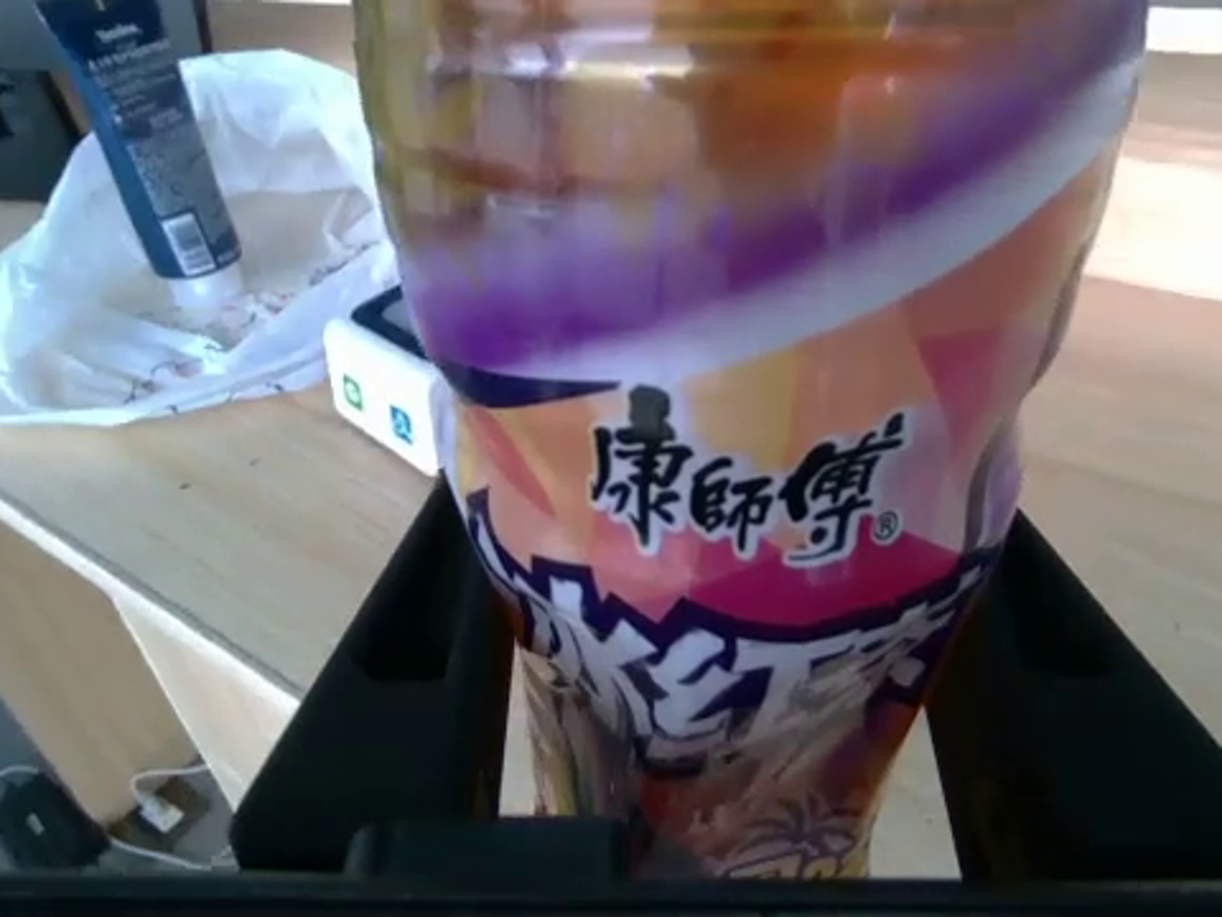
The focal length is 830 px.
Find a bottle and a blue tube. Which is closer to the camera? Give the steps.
Bottle: at (742, 202), depth ≈ 5.7 cm
Blue tube: at (98, 39), depth ≈ 48.3 cm
Depths: 5.7 < 48.3
Answer: bottle
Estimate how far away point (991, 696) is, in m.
0.08
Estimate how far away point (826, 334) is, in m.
0.06
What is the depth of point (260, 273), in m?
0.61
